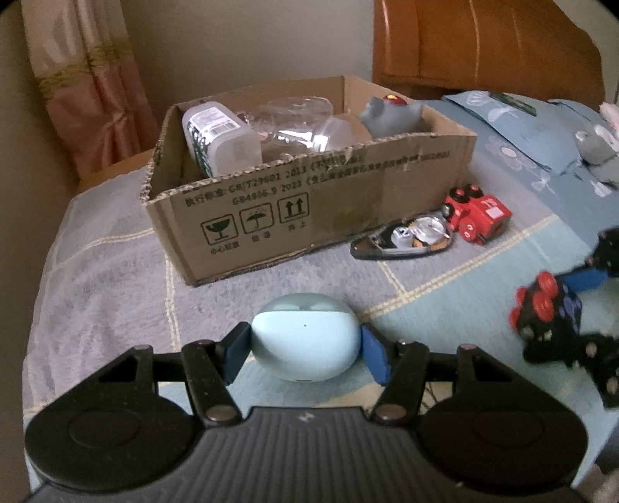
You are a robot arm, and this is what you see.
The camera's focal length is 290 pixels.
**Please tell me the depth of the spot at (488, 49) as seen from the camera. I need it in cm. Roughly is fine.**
65 cm

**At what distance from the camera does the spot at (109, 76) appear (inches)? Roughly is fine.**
16 in

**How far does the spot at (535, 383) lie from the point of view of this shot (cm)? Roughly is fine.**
13 cm

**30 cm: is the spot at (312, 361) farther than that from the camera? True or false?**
False

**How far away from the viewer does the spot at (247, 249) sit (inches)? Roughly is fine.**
8 in

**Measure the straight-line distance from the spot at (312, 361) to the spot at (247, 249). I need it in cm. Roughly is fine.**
9 cm

